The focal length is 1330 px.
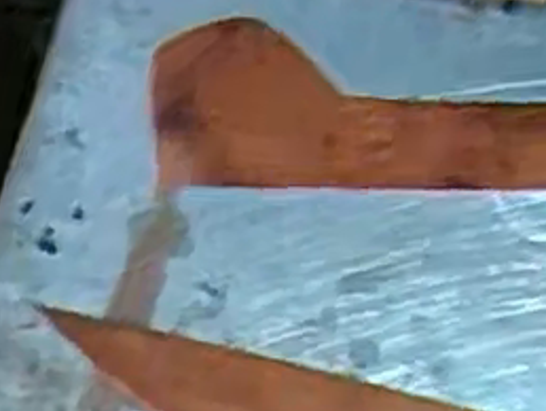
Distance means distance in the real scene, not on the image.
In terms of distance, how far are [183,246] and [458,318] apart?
0.308 feet

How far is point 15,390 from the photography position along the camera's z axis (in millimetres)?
416

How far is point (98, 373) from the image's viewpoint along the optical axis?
1.362 ft

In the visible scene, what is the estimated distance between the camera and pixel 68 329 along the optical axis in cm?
42.5

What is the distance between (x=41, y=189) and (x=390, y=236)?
118 mm

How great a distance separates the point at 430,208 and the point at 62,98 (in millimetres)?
134

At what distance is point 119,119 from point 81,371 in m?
0.10

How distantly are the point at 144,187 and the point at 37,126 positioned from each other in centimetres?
4.5

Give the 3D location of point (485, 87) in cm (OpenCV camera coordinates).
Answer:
(7.3, -4.0, 45.4)

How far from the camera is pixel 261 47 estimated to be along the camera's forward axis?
471mm

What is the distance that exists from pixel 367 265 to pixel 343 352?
0.03 meters

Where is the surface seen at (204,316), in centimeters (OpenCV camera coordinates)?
(-2.2, 3.6, 42.7)

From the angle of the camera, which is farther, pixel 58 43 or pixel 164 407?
pixel 58 43

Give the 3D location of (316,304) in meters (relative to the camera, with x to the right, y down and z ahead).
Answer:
(0.014, 0.032, 0.425)

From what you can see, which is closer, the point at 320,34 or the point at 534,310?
the point at 534,310

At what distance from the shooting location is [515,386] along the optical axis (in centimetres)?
40.6

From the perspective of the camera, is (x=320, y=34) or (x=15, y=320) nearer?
(x=15, y=320)

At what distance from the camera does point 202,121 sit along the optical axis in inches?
18.14

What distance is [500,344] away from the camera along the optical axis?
41.3 centimetres

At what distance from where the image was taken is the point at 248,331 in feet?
1.39

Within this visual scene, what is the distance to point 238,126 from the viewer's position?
458 millimetres
